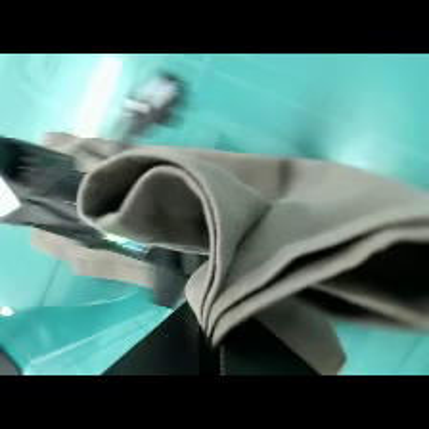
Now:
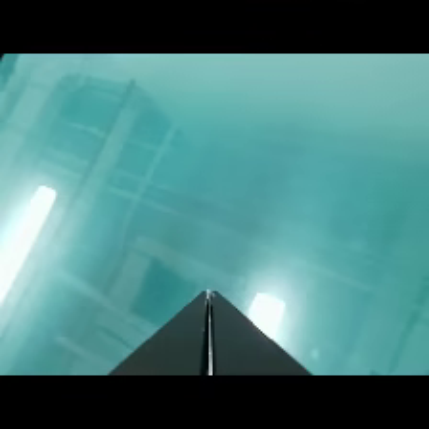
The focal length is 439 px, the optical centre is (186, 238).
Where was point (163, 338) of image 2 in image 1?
on the gripper
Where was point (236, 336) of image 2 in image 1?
on the gripper
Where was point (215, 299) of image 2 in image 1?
on the gripper
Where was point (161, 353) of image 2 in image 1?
on the gripper
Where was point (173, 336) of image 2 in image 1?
on the gripper
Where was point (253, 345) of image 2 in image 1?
on the gripper
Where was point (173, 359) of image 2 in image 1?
on the gripper
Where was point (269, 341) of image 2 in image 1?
on the gripper
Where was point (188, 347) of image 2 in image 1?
on the gripper
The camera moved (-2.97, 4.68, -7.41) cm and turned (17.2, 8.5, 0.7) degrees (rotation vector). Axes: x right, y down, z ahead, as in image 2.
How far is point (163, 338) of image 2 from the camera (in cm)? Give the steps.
Match in image 1: it moves with the camera, so can't triangulate
Estimated depth ≈ 12.4 cm
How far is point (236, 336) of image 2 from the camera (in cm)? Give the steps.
Match in image 1: it moves with the camera, so can't triangulate
Estimated depth ≈ 12.4 cm
